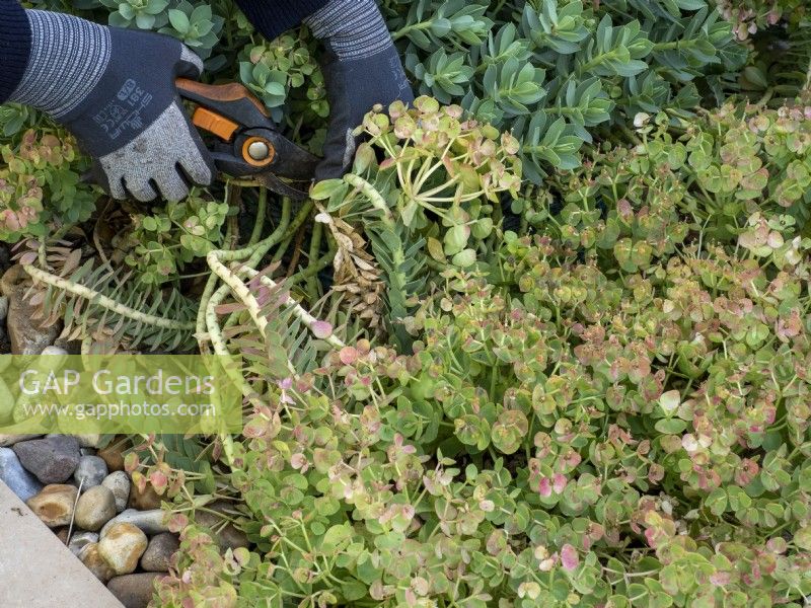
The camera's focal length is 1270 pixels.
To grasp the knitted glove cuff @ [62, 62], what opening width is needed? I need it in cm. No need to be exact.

8 cm

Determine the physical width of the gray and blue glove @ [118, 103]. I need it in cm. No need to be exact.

12 cm

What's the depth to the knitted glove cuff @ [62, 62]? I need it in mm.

1056 mm

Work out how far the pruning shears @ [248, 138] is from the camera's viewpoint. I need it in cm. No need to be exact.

111 cm

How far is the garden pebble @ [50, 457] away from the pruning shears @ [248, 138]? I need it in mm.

331 mm

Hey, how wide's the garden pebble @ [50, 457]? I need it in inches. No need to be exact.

2 in

